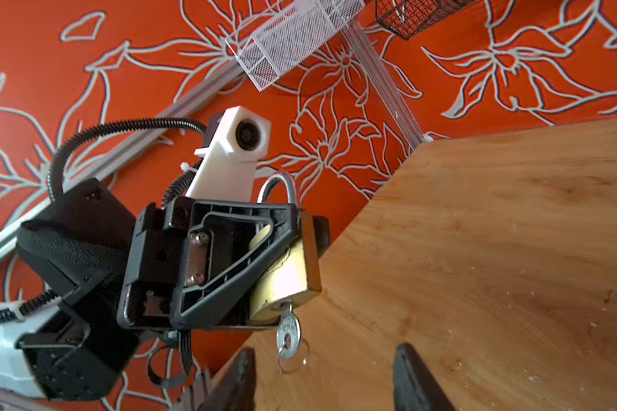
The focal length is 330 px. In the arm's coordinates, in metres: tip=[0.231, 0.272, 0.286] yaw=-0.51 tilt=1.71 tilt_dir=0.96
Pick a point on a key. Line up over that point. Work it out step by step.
Key: pixel (287, 330)
Where the gripper would land: below the picture
Gap right in the picture ≈ -0.033 m
Gap up in the picture ≈ 0.050 m
Picture right, in the arm's axes = (cos(yaw), sin(yaw)) = (cos(-0.51), sin(-0.51)) = (0.873, -0.488)
Picture up, in the arm's axes = (-sin(yaw), cos(yaw)) = (0.488, 0.873)
Move = gap right × picture right + gap up × picture up = -0.033 × (0.873, -0.488) + 0.050 × (0.488, 0.873) = (-0.004, 0.060) m
Goal = tip + move = (0.231, 0.272) + (-0.004, 0.060) = (0.227, 0.332) m
Distance to move = √((-0.004)² + 0.060²) = 0.060 m
Lined up to begin with (within 0.02 m)? 0.060 ≥ 0.02, so no
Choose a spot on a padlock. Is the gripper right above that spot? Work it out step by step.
Padlock: pixel (292, 277)
Where the gripper would land: below the picture
Gap right in the picture ≈ -0.017 m
Gap up in the picture ≈ 0.056 m
Picture right, in the arm's axes = (cos(yaw), sin(yaw)) = (cos(-0.51), sin(-0.51)) = (0.873, -0.488)
Picture up, in the arm's axes = (-sin(yaw), cos(yaw)) = (0.488, 0.873)
Move = gap right × picture right + gap up × picture up = -0.017 × (0.873, -0.488) + 0.056 × (0.488, 0.873) = (0.012, 0.057) m
Goal = tip + move = (0.231, 0.272) + (0.012, 0.057) = (0.243, 0.329) m
Distance to move = √(0.012² + 0.057²) = 0.058 m
Lined up (within 0.02 m)? 0.058 ≥ 0.02, so no
